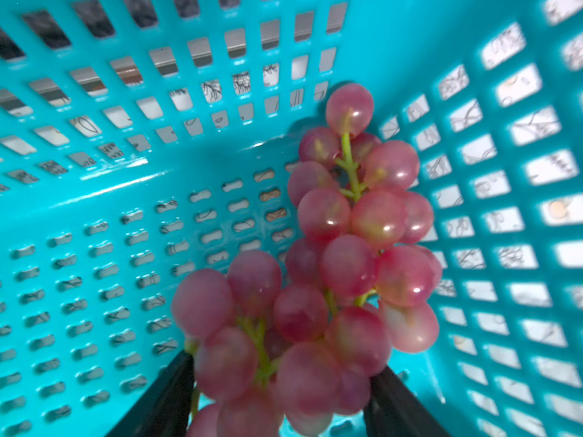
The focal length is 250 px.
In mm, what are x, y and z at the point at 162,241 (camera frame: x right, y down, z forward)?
(-66, 11, 125)

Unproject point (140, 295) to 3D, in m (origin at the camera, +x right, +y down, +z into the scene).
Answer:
(-0.077, 0.036, 0.122)

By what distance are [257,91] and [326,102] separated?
3.6cm

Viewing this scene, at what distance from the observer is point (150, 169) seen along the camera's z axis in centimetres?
12.3

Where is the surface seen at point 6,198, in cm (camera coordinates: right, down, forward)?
(-13.2, -0.8, 10.7)

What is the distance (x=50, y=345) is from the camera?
11.4 cm

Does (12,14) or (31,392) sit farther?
(31,392)

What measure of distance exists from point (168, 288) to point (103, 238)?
0.131 feet

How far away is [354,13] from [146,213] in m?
0.12

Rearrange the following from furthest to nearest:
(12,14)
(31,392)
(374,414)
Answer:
(31,392), (374,414), (12,14)

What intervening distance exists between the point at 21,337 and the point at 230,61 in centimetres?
15.3

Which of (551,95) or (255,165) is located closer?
(551,95)

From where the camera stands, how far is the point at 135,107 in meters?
0.09

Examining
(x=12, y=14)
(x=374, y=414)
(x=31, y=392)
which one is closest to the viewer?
(x=12, y=14)

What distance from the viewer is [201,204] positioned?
129 mm

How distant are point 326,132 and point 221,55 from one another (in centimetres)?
5.4

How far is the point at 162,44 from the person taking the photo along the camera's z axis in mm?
75

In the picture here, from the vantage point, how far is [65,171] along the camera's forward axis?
0.11 metres

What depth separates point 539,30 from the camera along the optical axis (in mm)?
76

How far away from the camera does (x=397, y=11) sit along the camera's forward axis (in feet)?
0.28

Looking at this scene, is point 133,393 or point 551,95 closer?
point 551,95

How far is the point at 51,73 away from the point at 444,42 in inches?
5.18

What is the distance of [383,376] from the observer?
8.4 centimetres
